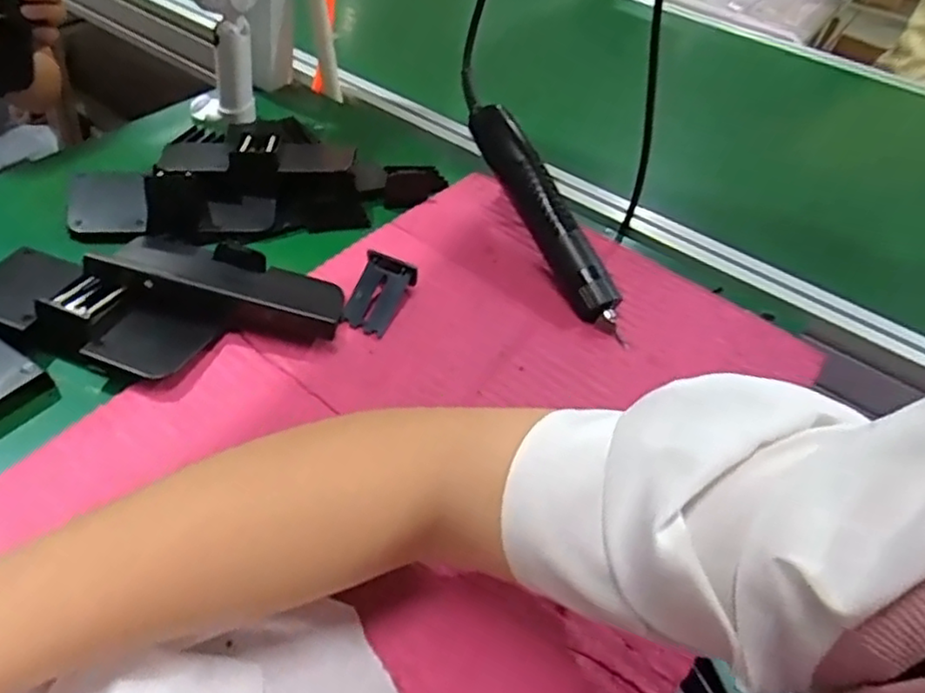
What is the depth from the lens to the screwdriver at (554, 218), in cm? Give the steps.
Opposite edges: (478, 103), (615, 334)
True size parallel to the image plane ~ 21.1 cm
Size in pixels = sqrt((615 - 478)**2 + (334 - 103)**2) = 269 px
Focal length ~ 660 px
Distance from the camera = focal length * true size / size in pixels = 660 * 21.1 / 269 = 51.8 cm
